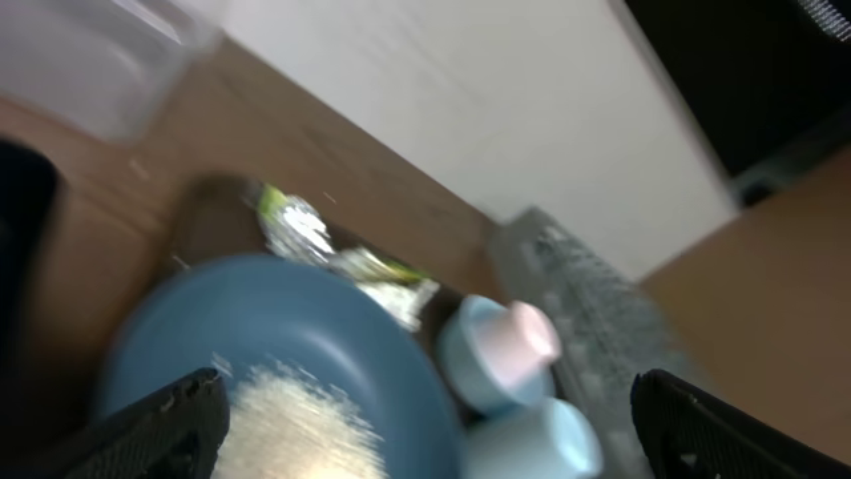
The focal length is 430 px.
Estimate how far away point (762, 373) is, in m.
0.853
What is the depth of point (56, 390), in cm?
18.5
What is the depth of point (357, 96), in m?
0.597
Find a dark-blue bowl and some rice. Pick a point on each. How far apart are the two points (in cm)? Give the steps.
Dark-blue bowl: pixel (258, 310), depth ≈ 27.3 cm
Rice: pixel (302, 437), depth ≈ 25.1 cm
Gap across the image ≈ 7.8 cm
Depth gap = 27.3 - 25.1 = 2.2 cm
Total distance = sqrt(gap across the image^2 + depth gap^2) = sqrt(7.8^2 + 2.2^2) = 8.1 cm
